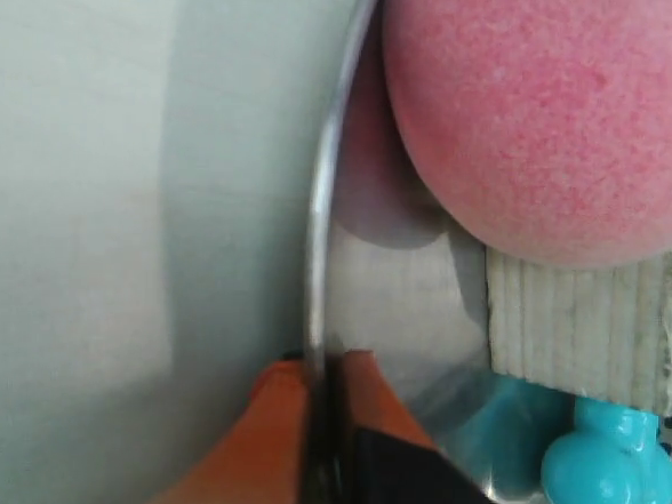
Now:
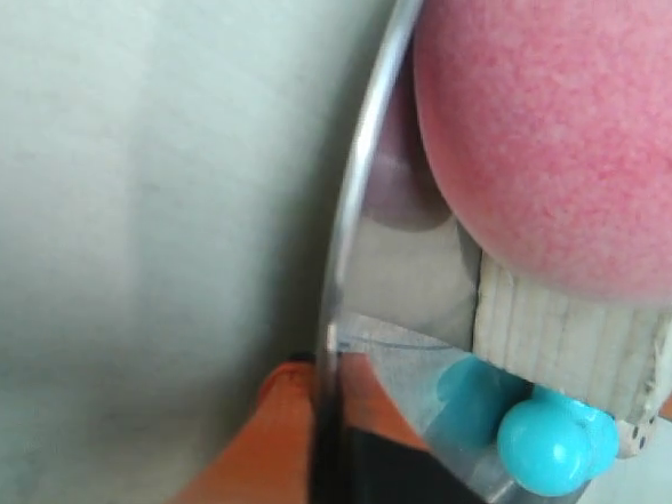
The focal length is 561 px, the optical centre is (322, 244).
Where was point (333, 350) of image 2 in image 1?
moved
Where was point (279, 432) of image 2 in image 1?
on the gripper
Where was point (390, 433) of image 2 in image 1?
on the gripper
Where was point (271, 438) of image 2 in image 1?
on the gripper
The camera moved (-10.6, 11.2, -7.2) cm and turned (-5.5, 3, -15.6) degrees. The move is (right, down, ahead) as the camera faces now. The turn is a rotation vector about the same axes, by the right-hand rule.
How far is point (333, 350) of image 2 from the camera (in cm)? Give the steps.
Match in image 1: it moved, so can't triangulate
Depth by eye: about 10.2 cm
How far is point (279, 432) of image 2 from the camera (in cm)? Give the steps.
Match in image 1: it moves with the camera, so can't triangulate
Depth by eye: about 8.4 cm
